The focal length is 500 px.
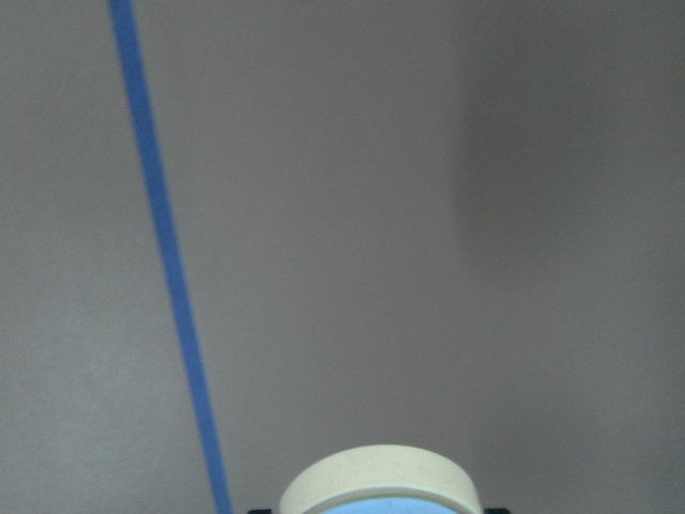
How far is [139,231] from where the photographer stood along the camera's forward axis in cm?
26.6

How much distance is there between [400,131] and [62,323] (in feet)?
0.697

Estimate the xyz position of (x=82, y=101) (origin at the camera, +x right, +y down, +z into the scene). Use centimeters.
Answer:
(-12.5, -7.6, 23.9)

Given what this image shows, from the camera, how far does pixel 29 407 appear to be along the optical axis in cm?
29.4

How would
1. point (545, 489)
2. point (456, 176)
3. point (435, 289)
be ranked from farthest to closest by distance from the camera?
point (545, 489) > point (435, 289) > point (456, 176)

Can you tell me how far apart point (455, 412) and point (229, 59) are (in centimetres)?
23.7

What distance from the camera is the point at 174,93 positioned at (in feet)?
0.783

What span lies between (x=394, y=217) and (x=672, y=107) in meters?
0.150

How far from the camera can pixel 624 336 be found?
29.5 centimetres

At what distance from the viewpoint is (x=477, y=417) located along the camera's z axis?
0.308m

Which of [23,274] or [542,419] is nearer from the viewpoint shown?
[23,274]

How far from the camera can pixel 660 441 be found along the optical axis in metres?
0.318

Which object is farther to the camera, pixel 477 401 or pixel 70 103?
pixel 477 401

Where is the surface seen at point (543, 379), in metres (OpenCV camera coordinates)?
(0.120, 0.072, 0.298)

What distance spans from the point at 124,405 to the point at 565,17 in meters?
0.315

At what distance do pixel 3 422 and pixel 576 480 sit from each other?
362 mm

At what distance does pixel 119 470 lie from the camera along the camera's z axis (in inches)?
12.11

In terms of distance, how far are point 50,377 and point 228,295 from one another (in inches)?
4.63

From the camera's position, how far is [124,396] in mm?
293

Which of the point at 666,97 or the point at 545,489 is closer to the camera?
the point at 666,97

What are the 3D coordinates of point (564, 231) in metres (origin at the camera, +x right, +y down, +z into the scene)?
(0.120, -0.015, 0.269)

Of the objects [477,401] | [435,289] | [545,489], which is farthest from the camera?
[545,489]

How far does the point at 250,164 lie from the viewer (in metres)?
0.252
